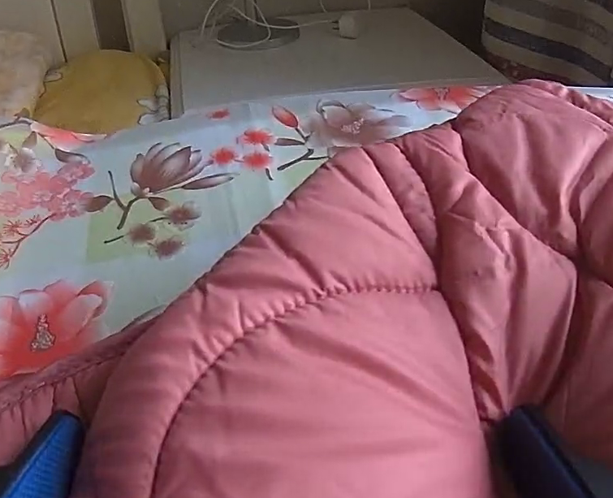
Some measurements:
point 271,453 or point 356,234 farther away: point 356,234
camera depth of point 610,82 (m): 0.67
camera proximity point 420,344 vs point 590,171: point 420,344
